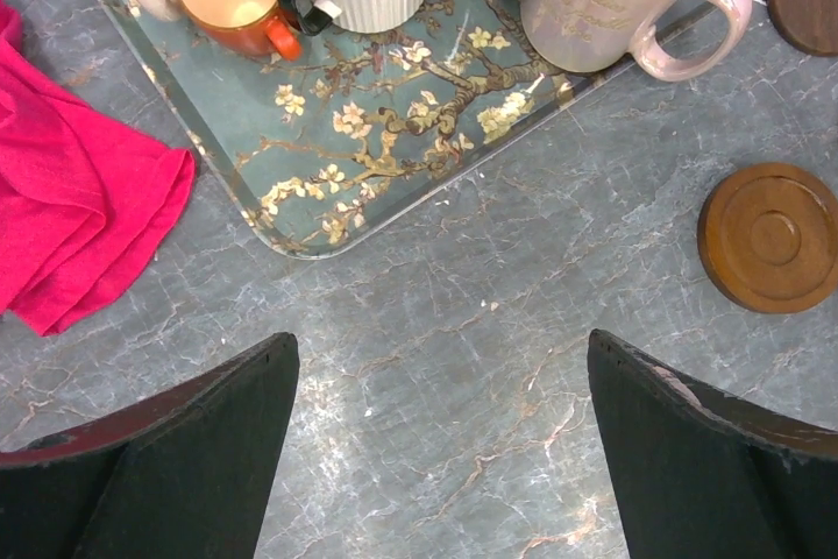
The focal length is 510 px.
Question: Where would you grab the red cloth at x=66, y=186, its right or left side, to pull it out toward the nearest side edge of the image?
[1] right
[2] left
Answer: 2

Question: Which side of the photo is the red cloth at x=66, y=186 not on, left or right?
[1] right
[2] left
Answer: 1

